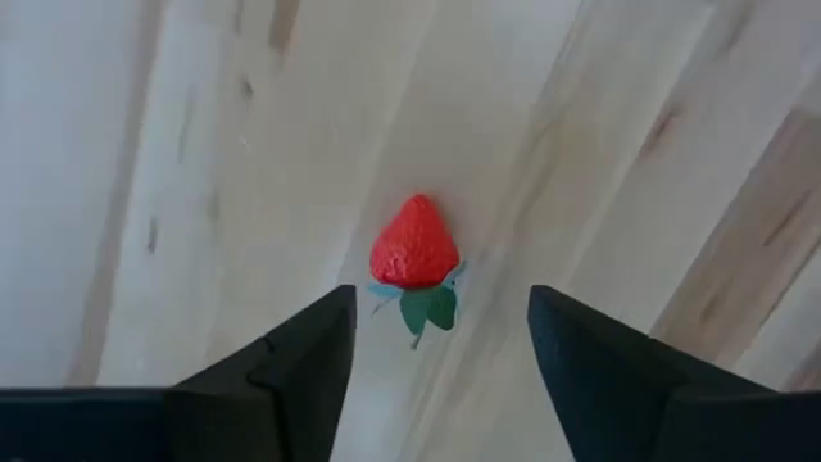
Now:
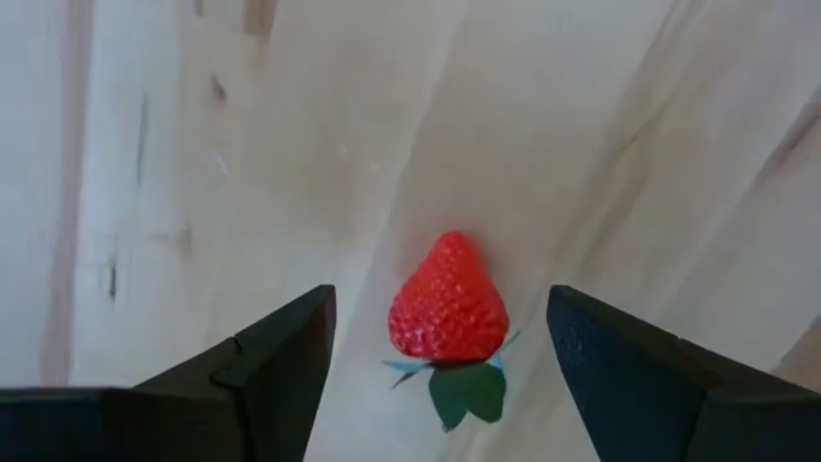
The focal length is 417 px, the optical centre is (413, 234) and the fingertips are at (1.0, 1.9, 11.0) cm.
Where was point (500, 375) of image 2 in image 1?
[452, 294]
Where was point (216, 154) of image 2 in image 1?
[242, 138]
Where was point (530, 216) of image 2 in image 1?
[475, 183]
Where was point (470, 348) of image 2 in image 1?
[429, 273]
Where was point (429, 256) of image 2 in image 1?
[401, 212]
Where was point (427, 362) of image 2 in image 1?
[399, 286]
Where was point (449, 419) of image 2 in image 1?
[414, 326]
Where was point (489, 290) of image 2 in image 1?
[444, 235]
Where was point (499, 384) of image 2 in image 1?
[451, 301]
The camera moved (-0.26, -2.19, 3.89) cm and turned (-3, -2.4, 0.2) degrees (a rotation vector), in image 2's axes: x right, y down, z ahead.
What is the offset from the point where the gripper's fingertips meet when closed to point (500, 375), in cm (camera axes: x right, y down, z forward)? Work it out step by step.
In image 1: (452, 294)
Lens distortion: small
Corrected for the turn = (452, 294) rotated by (3, 2.4, -0.2) degrees = (470, 272)
Parallax in y = 272 - 375 = -103 px
Pixels from centre = 272 - 234 = 38 px
Depth = (focal length × move down - pixels from centre × move ahead) / parallax = (417 × (-2.19) - 38 × 3.89) / (-103) = (-913.23 - 147.82) / (-103) = -1061.05 / (-103) = 10.3 cm
Right of the camera = (x - centre x) × depth / focal length = (500 - 413) × 10.3 / 417 = 2.1 cm
Down from the camera = (y - centre y) × depth / focal length = (375 - 234) × 10.3 / 417 = 3.5 cm
Offset = (right, down, depth) - fingertips = (2.1, 3.5, 10.3) - (1.0, 1.9, 11.0) = (1.1, 1.6, -0.7) cm
Between the fingers? maybe
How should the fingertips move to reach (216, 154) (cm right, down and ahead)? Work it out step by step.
In image 1: (242, 138)
Lens distortion: small
Corrected for the turn = (242, 138) rotated by (3, 2.4, -0.2) degrees = (260, 117)
Parallax in x = 260 - 216 = 44 px
Pixels from centre = 260 - 413 = -153 px
Depth = (focal length × move right - pixels from centre × move ahead) / parallax = (417 × (-0.26) - (-153) × 3.89) / 44 = (-108.42 - (-595.17)) / 44 = 486.75 / 44 = 11.1 cm
Right of the camera = (x - centre x) × depth / focal length = (216 - 413) × 11.1 / 417 = -5.2 cm
Down from the camera = (y - centre y) × depth / focal length = (154 - 234) × 11.1 / 417 = -2.1 cm
Offset = (right, down, depth) - fingertips = (-5.2, -2.1, 11.1) - (1.0, 1.9, 11.0) = (-6.2, -4.0, 0.1) cm
Between the fingers? no
